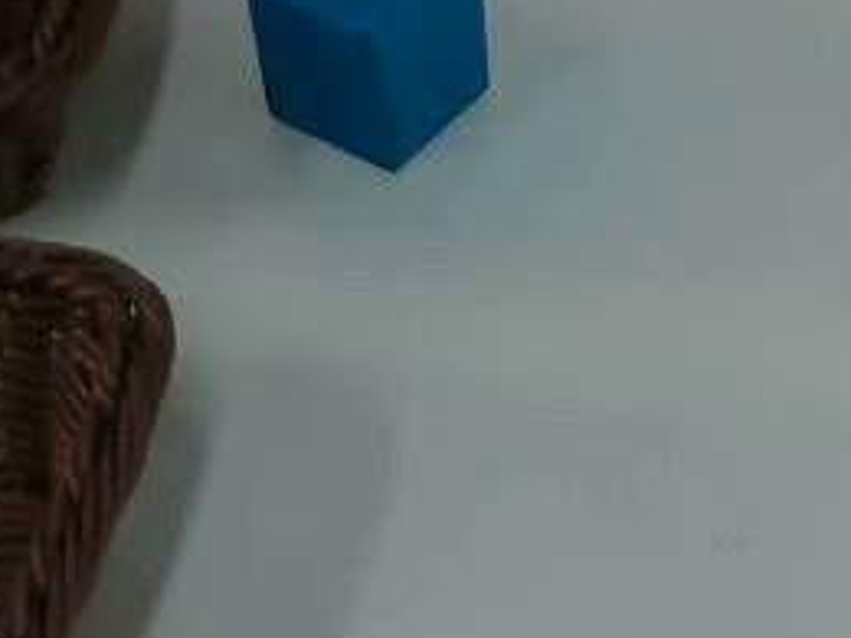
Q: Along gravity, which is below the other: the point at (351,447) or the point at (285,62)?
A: It's the point at (351,447).
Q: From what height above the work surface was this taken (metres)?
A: The camera is at 0.382 m.
